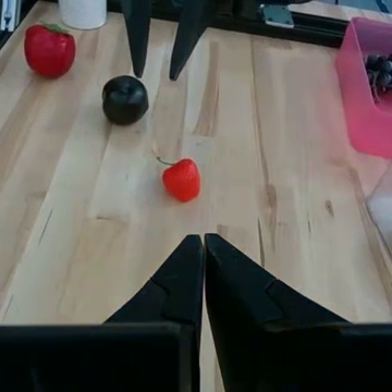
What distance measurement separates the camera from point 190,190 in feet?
1.20

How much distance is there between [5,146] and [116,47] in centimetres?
24.8

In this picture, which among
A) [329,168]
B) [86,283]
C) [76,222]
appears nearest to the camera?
[86,283]

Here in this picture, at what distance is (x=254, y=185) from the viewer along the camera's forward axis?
407 mm

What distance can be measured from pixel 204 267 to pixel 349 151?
438 mm

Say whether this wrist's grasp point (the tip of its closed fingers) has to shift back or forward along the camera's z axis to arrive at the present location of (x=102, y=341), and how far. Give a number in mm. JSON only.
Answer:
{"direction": "back", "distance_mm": 76}

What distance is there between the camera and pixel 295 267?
13.81 inches

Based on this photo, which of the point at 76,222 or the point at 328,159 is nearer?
the point at 76,222

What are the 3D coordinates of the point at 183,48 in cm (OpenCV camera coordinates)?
(-0.9, -10.3, 24.6)

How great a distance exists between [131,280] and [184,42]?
200 mm

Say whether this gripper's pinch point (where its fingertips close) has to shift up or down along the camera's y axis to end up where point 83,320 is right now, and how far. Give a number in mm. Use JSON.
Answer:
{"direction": "down", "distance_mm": 85}

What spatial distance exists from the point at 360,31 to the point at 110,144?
0.45 m

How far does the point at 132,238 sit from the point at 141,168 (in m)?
0.09

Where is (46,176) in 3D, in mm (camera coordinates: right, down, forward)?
(-158, -20, 365)

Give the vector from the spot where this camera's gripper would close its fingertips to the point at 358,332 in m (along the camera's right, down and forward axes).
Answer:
(0.012, -0.004, -0.074)

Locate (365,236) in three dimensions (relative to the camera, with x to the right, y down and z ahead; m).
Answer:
(0.180, 0.043, 0.388)

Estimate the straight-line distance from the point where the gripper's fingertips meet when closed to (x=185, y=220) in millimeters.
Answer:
253

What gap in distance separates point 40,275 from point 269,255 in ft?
0.70

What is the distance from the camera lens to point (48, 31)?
1.401 ft

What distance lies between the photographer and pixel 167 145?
1.389 ft

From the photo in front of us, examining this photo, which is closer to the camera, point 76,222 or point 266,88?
point 76,222

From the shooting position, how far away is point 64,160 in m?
0.38

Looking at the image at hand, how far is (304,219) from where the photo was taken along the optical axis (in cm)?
38.9

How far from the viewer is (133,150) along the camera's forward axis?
1.342ft

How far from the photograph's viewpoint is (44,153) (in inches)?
15.08

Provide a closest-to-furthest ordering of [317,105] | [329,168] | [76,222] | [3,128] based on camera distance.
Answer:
[76,222]
[3,128]
[329,168]
[317,105]

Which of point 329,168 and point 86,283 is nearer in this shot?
point 86,283
